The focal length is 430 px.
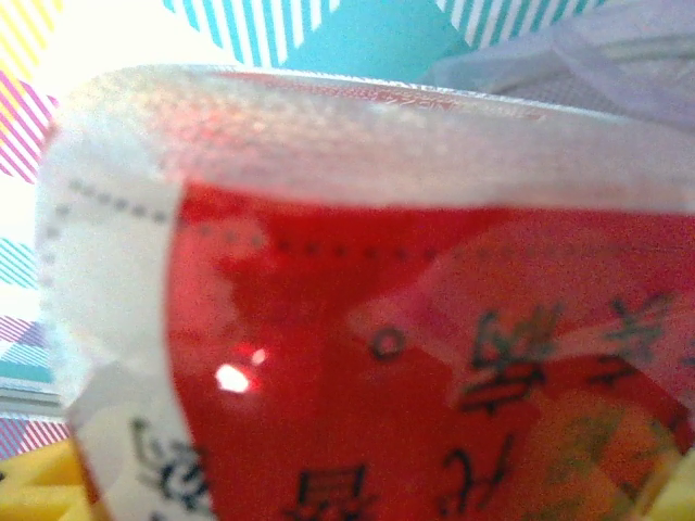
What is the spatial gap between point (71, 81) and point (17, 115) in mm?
46

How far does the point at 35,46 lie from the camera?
20.5 centimetres

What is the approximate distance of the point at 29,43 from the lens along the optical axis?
0.204 m

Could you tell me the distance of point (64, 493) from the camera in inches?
2.33

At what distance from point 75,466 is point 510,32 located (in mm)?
237

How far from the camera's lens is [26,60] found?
211 millimetres

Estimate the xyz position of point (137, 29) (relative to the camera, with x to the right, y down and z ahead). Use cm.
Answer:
(-9.7, -11.0, 20.0)

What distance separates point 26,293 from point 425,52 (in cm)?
43.8

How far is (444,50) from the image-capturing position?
0.214 metres

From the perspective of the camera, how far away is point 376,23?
0.201m

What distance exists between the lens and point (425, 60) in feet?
0.714

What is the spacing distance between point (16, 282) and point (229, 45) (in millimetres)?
346

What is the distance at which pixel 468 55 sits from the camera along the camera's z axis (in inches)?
8.51

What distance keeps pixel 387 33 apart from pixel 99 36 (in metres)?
0.138

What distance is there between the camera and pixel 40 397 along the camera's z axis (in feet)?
2.400

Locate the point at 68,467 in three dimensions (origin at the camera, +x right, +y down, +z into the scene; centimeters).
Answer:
(-4.4, 3.3, 6.8)

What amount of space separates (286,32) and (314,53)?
0.017 meters

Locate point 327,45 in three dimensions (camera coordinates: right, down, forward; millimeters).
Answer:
(-7, -107, 210)
